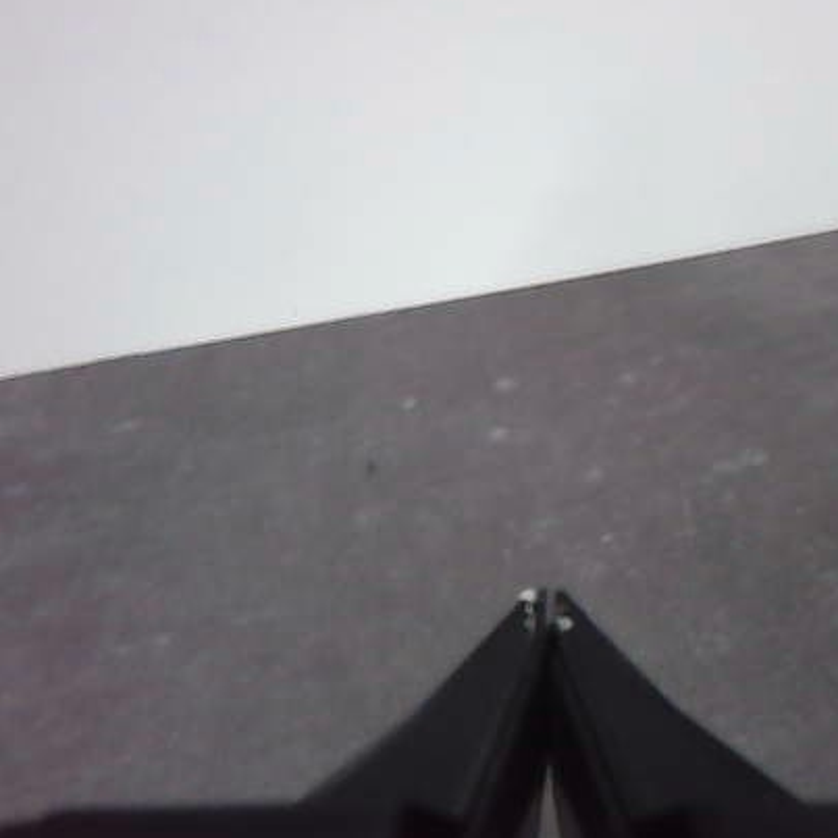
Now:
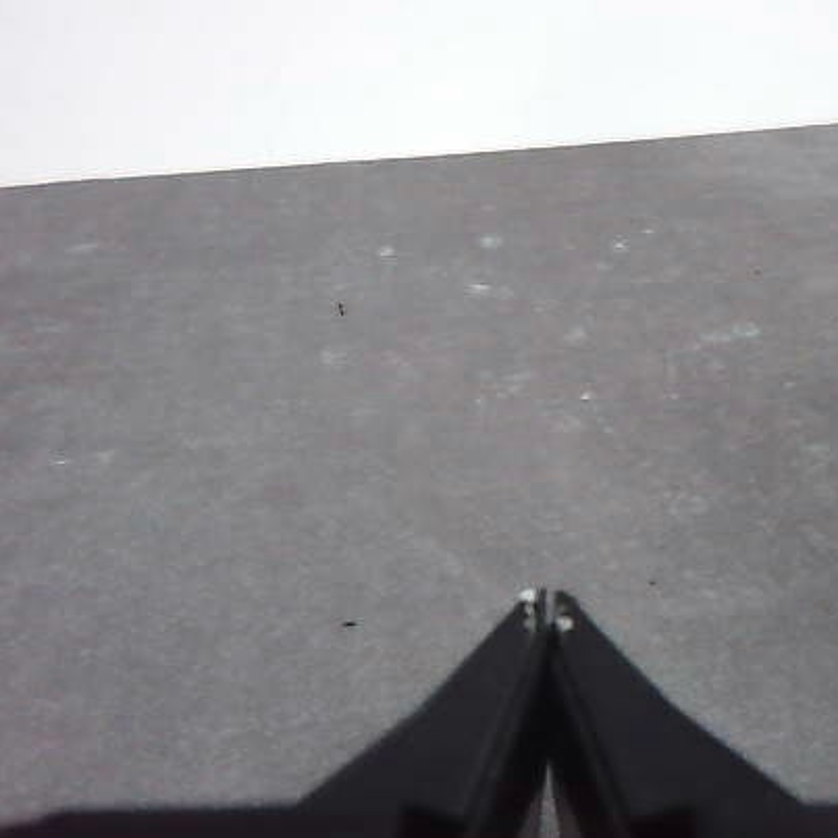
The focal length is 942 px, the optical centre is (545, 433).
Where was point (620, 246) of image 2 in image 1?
[628, 378]
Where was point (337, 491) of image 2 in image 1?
[380, 658]
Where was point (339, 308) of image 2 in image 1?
[370, 467]
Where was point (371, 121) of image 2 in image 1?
[386, 276]
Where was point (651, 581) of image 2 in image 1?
hidden
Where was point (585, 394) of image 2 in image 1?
[606, 536]
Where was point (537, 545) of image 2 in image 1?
hidden
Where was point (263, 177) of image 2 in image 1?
[289, 338]
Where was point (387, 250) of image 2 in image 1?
[410, 402]
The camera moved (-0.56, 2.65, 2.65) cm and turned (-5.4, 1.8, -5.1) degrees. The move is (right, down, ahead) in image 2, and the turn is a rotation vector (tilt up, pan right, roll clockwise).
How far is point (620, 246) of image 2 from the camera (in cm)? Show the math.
Same point in image 1: (628, 378)
Lens distortion: small
Without the rotation = (628, 378) rotated by (5.4, -1.8, 5.1) degrees = (607, 295)
Parallax in y = 295 - 246 = 49 px
Pixels from centre = 295 - 433 = -138 px
Depth = (focal length * move down - pixels from centre * move ahead) / parallax = (942 * 2.65 - (-138) * 2.65) / 49 = (2496.3 - (-365.7)) / 49 = 2862 / 49 = 58.4 cm
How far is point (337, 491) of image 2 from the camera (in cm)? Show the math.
Same point in image 1: (380, 658)
Lens distortion: small
Without the rotation = (380, 658) rotated by (5.4, -1.8, 5.1) degrees = (337, 551)
Parallax in y = 551 - 491 = 60 px
Pixels from centre = 551 - 433 = 118 px
Depth = (focal length * move down - pixels from centre * move ahead) / parallax = (942 * 2.65 - 118 * 2.65) / 60 = (2496.3 - 312.7) / 60 = 2183.6 / 60 = 36.4 cm
